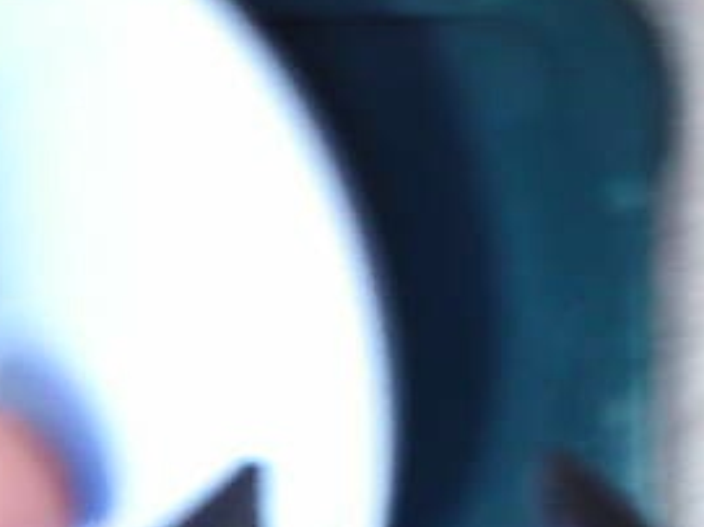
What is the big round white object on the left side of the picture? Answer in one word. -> plate
Is the plate at (66, 159) more than 24 inches from where the picture was taken? True or false? -> False
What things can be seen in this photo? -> white plate, teal tray-like surface, pink item, dark gripper tips
Report the depth value at point (32, 471). Report lengths in inches. Tell me briefly. -> Close to 11.5 inches.
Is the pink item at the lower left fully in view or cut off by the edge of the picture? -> cut off by the edge
